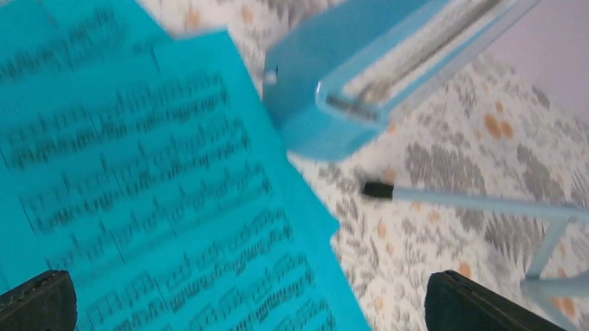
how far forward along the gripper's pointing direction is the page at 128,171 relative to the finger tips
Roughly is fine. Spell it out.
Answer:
six inches
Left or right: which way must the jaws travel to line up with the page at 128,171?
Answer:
left
